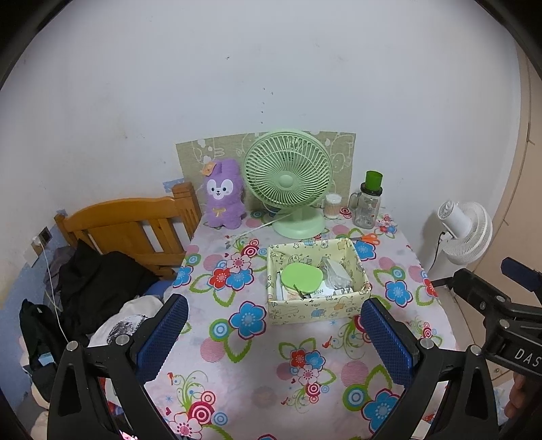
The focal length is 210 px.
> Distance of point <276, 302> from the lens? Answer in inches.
14.4 in
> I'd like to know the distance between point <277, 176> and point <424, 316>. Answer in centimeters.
50.6 cm
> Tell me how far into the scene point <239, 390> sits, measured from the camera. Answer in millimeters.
315 mm
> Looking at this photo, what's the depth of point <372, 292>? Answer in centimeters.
46.9 cm
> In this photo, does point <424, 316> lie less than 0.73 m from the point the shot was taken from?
yes
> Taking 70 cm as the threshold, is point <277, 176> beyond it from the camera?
no
